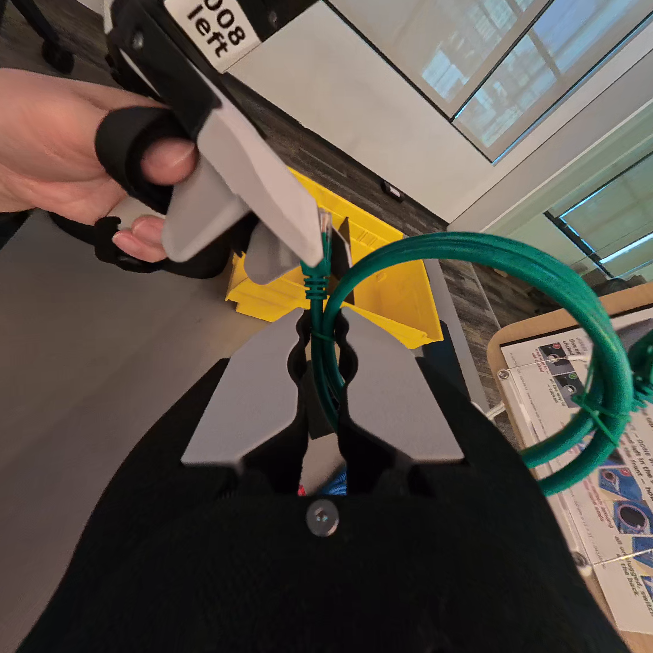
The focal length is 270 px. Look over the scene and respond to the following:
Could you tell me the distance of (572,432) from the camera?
102 millimetres

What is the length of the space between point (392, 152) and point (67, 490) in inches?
126.09

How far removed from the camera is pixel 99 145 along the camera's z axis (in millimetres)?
100

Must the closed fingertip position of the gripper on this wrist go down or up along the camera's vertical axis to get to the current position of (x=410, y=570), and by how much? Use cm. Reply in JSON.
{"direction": "down", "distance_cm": 4.6}

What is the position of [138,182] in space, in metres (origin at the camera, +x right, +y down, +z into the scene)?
(-0.072, -0.055, 0.104)

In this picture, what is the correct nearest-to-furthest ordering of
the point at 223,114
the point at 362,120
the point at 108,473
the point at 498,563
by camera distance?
the point at 498,563 < the point at 223,114 < the point at 108,473 < the point at 362,120

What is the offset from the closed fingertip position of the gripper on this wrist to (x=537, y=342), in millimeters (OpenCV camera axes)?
(288, 29, 226)

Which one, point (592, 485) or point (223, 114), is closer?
point (223, 114)

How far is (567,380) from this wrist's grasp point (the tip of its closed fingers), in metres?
0.362

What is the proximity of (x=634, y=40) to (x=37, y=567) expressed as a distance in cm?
395.1

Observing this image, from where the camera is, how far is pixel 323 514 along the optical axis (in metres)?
0.052

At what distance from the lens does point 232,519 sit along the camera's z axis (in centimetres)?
5.0

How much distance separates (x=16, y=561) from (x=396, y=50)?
3.098 meters

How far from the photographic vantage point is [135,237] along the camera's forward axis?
149 millimetres

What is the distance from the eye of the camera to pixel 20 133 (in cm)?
11.3

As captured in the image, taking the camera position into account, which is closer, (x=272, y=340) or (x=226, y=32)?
(x=272, y=340)

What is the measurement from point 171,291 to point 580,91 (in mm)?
3681

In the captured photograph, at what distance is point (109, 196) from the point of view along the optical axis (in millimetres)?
153

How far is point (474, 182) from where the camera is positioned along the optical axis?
3002mm

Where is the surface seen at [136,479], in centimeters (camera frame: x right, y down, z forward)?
(-4.2, 3.3, 6.0)

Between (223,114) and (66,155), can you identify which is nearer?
(223,114)

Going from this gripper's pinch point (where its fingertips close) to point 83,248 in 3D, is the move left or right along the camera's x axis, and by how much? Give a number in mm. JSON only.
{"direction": "left", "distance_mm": 256}

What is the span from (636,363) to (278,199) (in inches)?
5.25

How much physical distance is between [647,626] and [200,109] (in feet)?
1.584

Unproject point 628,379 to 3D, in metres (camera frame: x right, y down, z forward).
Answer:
(0.095, 0.017, 0.086)

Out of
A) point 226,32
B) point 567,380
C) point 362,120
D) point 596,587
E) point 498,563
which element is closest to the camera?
point 498,563

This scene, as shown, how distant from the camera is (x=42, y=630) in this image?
0.135 feet
